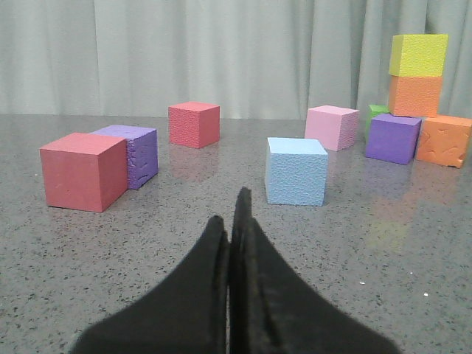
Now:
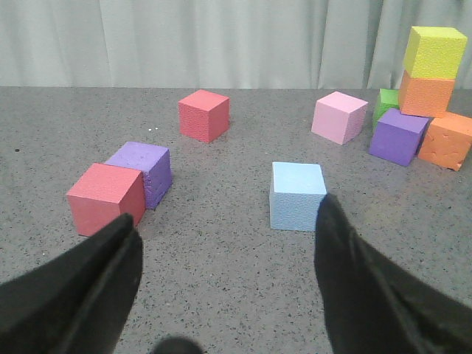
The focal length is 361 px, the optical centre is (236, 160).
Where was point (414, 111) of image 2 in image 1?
[406, 112]
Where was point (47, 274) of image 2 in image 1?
on the gripper
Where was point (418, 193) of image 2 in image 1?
[423, 181]
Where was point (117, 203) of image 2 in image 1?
[96, 155]
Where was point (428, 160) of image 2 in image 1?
[428, 160]
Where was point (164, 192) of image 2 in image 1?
[149, 177]
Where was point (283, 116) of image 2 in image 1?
[274, 134]
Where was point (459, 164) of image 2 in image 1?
[461, 160]
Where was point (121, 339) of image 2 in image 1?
[86, 288]
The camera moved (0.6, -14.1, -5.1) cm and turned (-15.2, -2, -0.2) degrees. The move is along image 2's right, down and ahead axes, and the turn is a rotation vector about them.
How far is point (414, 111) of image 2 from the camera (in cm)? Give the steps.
Match in image 1: (406, 112)
Lens distortion: small
With the camera's turn undone = (406, 112) rotated by (15.2, 2, 0.2) degrees = (436, 7)
Disparity in y = 7 − 111 = -104 px
Pixels from centre = 7 − 160 = -153 px
Depth = (focal length × move down − pixels from centre × move ahead) / disparity = (361 × (-14.1) − (-153) × (-5.1)) / (-104) = (-5090.1 − 780.3) / (-104) = -5870.4 / (-104) = 56.4 cm
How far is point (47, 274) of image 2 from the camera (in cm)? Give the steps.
Match in image 1: it moves with the camera, so can't triangulate
Depth ≈ 7.4 cm
